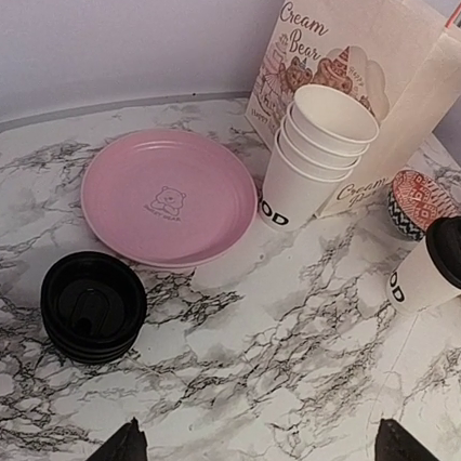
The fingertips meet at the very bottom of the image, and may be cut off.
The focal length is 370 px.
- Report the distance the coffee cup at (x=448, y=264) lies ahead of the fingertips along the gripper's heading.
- Along the gripper's pointing direction, the coffee cup at (x=448, y=264) lies ahead of the fingertips by 23.5 cm.
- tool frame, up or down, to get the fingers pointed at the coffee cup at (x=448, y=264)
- For pointing at the coffee cup at (x=448, y=264), the required vertical shift in the gripper's own frame is down.
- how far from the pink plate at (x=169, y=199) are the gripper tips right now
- Distance from the fingertips to the pink plate at (x=169, y=199): 35.3 cm.
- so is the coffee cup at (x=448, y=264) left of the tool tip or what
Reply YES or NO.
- NO.
